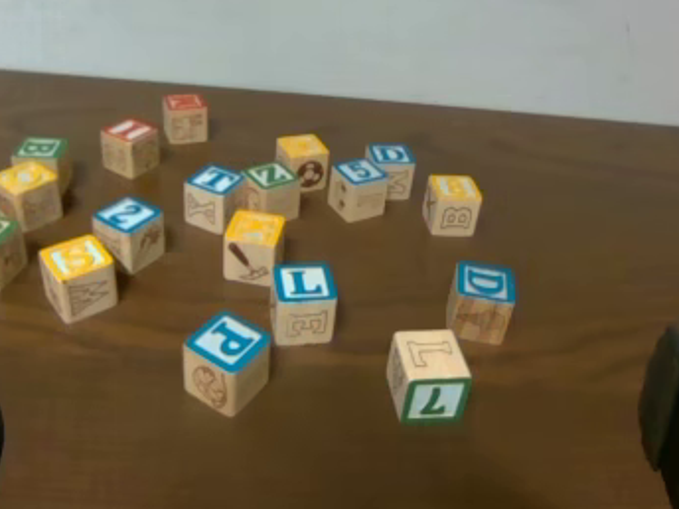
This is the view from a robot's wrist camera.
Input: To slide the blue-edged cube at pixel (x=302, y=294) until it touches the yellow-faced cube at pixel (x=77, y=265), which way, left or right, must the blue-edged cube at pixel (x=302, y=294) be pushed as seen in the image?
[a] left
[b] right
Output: a
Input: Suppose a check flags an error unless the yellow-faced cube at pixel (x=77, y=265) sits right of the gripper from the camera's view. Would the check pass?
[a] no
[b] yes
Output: a
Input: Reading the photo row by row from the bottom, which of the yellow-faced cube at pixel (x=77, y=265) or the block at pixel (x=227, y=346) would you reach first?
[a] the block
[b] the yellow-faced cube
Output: a
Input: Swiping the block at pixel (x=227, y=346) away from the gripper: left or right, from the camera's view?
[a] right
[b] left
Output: b
